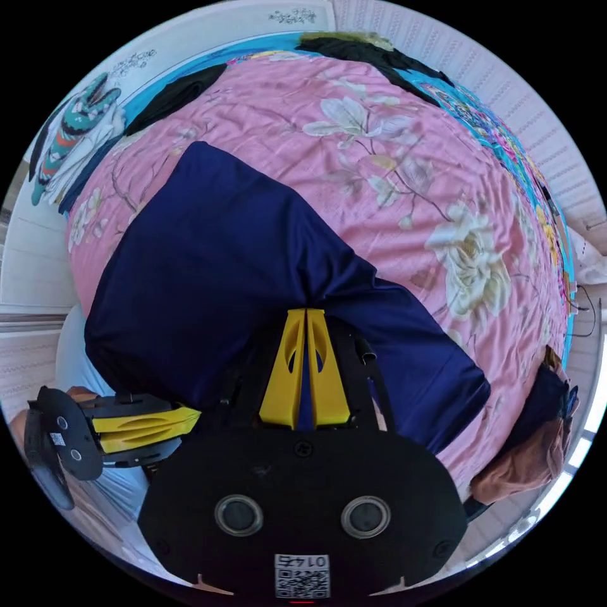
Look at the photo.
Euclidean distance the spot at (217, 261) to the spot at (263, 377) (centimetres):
12.1
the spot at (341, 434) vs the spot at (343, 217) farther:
spot at (343, 217)
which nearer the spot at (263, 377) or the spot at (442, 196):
spot at (263, 377)
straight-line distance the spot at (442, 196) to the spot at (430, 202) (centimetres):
2.9
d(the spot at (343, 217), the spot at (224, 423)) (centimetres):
19.0
